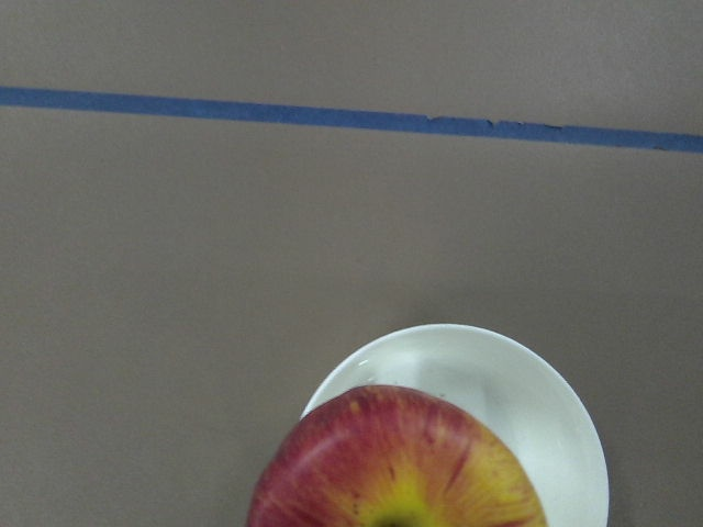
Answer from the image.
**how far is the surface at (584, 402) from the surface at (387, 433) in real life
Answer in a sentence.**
The surface at (584, 402) lies at a distance from the surface at (387, 433) of about 135 millimetres.

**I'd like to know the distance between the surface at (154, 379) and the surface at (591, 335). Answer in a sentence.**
Taking depth into account, the surface at (154, 379) and the surface at (591, 335) are 207 millimetres apart.

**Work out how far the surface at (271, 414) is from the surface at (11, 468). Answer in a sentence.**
The distance separating the surface at (271, 414) and the surface at (11, 468) is roughly 116 millimetres.

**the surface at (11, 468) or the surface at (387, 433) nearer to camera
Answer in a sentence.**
Of the surface at (11, 468) and the surface at (387, 433), the camera is closer to the surface at (387, 433).

